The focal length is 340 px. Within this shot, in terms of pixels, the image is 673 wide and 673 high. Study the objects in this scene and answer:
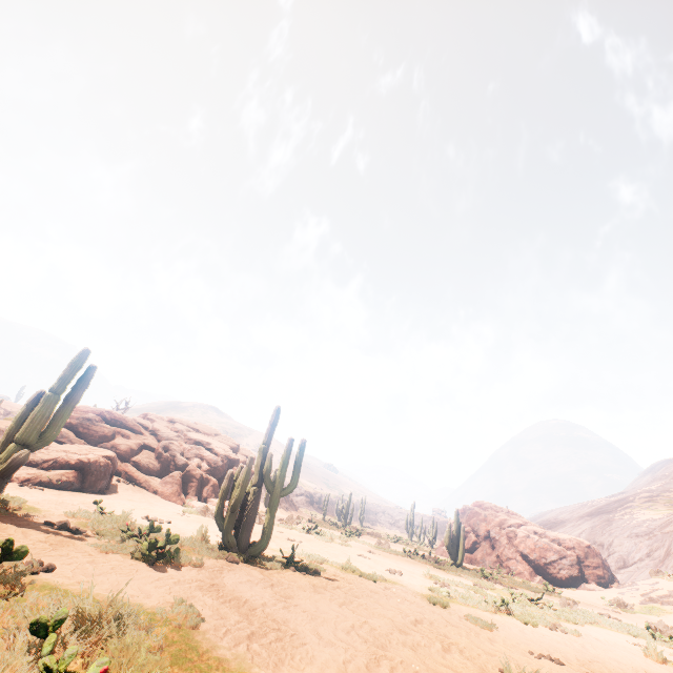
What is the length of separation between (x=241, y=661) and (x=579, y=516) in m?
70.4

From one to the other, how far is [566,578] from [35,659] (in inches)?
1165

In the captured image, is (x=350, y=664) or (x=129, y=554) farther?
(x=129, y=554)

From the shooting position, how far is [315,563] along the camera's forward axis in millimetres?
10102

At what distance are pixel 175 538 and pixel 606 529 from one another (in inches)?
2207

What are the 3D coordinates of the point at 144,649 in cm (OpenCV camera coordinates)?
(-174, 283, 305)

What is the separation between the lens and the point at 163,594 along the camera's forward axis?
4.57 meters

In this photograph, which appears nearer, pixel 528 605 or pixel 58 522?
pixel 58 522

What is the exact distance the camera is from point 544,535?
79.8 feet

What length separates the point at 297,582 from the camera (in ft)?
23.8

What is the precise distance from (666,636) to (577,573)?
13677 millimetres

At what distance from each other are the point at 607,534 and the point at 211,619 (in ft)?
180

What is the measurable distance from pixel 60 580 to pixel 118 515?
585 cm

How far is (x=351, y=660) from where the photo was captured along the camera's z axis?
395 centimetres

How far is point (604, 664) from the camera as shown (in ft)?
21.2

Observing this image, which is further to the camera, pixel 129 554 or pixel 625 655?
pixel 625 655

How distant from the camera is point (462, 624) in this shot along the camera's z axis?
7031 mm

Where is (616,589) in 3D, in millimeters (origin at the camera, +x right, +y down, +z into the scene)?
(17645, 15924, 21188)

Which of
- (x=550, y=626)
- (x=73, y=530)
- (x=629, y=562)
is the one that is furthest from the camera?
(x=629, y=562)

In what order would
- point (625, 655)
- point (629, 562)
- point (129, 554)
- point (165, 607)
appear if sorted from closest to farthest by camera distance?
point (165, 607) < point (129, 554) < point (625, 655) < point (629, 562)

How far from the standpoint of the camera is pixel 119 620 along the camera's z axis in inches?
134

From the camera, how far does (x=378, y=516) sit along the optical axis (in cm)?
6619

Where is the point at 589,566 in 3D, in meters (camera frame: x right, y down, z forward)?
(16.97, 15.42, 22.58)
